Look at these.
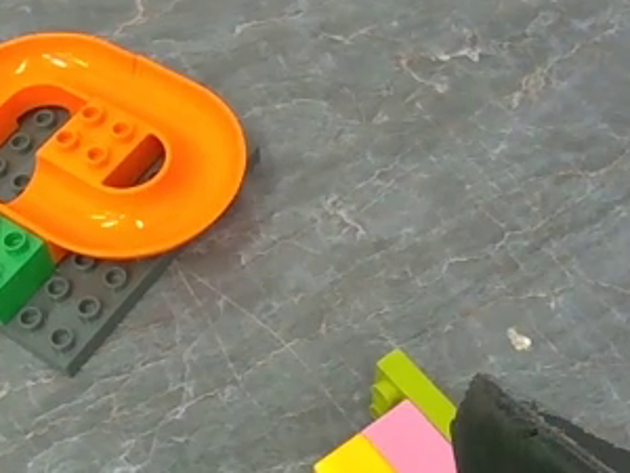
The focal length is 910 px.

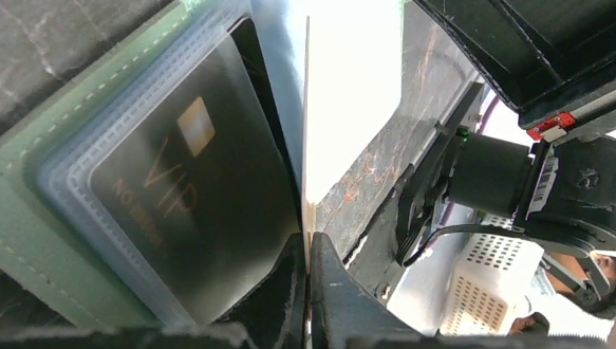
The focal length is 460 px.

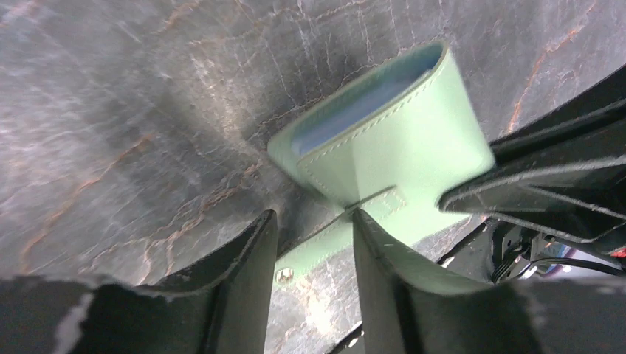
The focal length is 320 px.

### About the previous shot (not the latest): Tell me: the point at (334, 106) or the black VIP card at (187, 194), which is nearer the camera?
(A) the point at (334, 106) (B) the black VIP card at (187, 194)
(B)

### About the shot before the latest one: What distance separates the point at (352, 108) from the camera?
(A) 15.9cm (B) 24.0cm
(A)

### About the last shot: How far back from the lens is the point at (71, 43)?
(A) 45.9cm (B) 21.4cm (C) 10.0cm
(C)

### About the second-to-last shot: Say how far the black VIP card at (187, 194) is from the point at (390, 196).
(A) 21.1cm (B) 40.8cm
(A)

